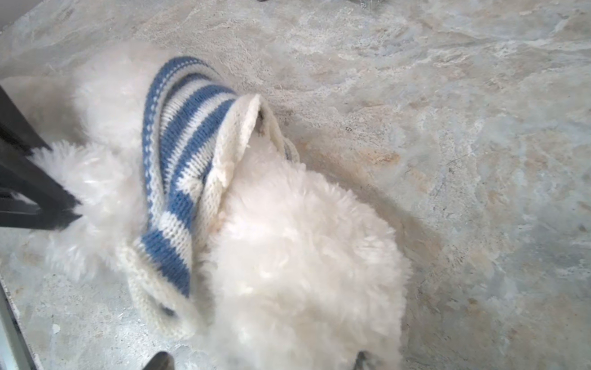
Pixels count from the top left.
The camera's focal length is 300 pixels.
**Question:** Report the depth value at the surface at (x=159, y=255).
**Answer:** About 10.7 centimeters.

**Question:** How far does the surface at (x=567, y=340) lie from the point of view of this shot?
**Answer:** About 21.1 centimeters.

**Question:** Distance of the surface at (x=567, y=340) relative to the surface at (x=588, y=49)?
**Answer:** About 24.2 centimeters.

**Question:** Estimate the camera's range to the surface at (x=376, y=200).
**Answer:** About 25.9 centimeters.

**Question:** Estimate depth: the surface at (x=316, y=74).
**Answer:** About 32.6 centimeters.

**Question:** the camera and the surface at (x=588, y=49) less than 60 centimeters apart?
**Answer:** Yes.

